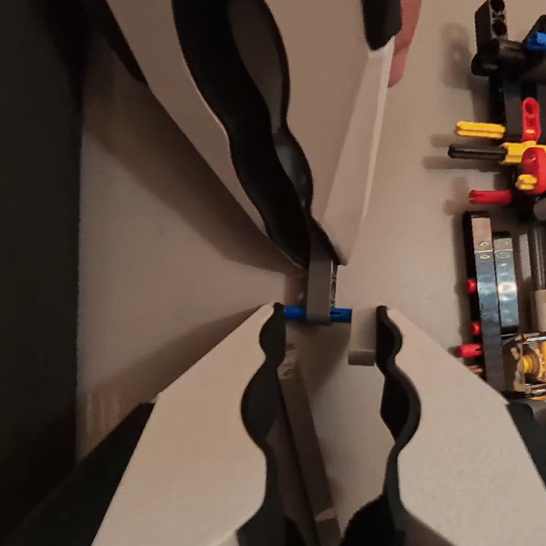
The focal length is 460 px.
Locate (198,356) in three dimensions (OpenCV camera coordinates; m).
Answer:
(-0.023, 0.028, 0.148)

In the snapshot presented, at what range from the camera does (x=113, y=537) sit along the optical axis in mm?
66

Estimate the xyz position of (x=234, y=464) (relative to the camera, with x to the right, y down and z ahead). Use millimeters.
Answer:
(-7, 34, 77)

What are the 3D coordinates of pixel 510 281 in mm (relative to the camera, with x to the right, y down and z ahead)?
(90, 4, 164)

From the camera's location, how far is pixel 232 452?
0.263 feet

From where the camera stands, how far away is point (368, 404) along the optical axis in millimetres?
155

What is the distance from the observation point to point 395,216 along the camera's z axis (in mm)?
169

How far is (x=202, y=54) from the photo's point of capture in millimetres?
125

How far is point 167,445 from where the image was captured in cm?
8.3

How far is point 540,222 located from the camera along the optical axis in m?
0.169

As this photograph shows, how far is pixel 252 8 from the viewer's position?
0.140 metres

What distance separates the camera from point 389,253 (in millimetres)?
166

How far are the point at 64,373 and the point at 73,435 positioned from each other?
0.018 m
